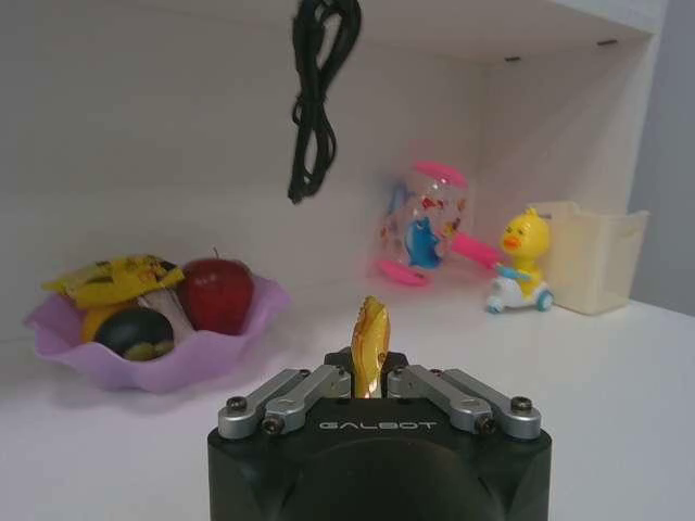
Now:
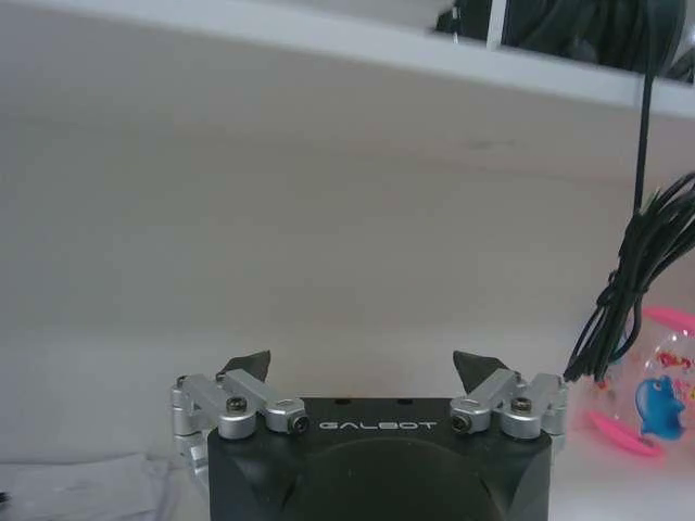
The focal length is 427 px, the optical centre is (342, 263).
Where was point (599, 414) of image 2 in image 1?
[386, 259]
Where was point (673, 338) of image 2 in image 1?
[435, 186]
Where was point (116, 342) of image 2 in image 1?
out of view
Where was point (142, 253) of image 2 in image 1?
out of view
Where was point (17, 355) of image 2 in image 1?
out of view
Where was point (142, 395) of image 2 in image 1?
out of view
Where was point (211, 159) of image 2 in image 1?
out of view
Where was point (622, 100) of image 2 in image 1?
out of view
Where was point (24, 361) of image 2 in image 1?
out of view
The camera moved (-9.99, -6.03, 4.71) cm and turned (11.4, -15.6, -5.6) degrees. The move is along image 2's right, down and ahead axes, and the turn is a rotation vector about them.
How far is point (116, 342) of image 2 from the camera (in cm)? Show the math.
Match in image 1: out of view, so can't triangulate
Depth ~ 42.1 cm
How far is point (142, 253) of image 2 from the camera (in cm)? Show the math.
Match in image 1: out of view, so can't triangulate
Depth ~ 41.7 cm
